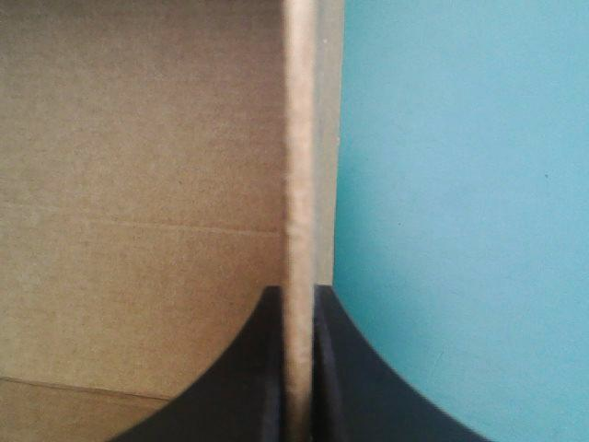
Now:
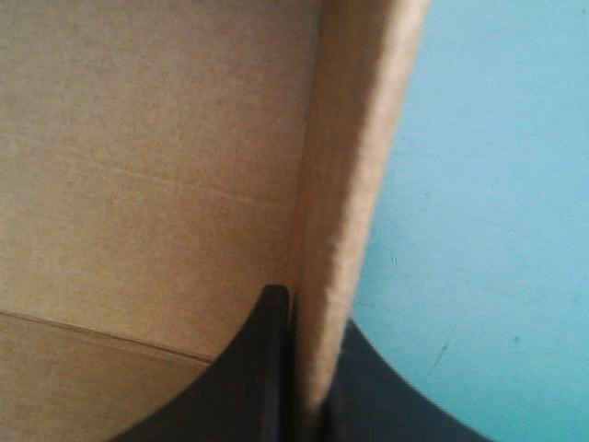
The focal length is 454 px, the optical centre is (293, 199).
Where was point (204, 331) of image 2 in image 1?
hidden
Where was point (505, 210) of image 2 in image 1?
[486, 342]
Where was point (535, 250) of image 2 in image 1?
[515, 380]
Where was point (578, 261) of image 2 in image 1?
[556, 395]
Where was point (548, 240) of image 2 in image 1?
[526, 373]
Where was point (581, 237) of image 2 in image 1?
[557, 371]
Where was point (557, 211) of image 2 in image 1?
[533, 346]
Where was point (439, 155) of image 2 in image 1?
[426, 289]
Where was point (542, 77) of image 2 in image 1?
[513, 229]
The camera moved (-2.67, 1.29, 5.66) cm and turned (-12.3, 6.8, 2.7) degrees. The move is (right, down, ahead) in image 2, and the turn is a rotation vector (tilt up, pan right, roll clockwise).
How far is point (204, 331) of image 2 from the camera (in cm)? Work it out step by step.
In image 1: hidden, so can't triangulate
Estimated depth ≈ 18.3 cm
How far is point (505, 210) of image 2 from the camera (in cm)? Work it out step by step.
In image 1: (486, 342)
Lens distortion: small
With the camera's turn undone = (486, 342) rotated by (12.3, -6.8, -2.7) degrees = (423, 229)
Parallax in x = 423 − 505 = -82 px
Pixels from centre = 423 − 293 = 130 px
Depth = (focal length × move right − pixels from centre × move ahead) ÷ parallax = (454 × (-2.67) − 130 × 5.66) ÷ (-82) = (-1212.18 − 735.8) ÷ (-82) = -1947.98 ÷ (-82) = 23.8 cm
